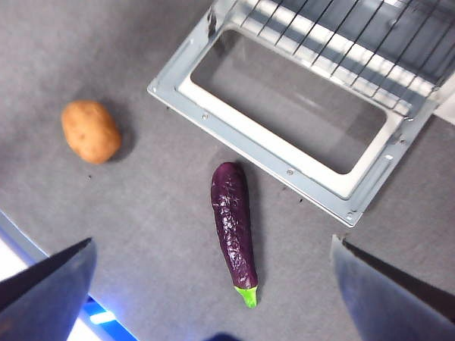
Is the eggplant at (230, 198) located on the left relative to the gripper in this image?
No
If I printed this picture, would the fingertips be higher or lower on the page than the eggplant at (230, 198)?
In the picture, the fingertips appear lower than the eggplant at (230, 198).
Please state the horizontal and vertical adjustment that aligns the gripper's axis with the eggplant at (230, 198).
Move 13 mm to the right and 92 mm down.
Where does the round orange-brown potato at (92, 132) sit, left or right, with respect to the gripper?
Left for the round orange-brown potato at (92, 132).
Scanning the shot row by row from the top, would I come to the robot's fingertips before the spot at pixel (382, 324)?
Yes.
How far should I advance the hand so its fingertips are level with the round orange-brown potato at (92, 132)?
311 mm more.
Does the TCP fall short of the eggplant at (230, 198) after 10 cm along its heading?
Yes
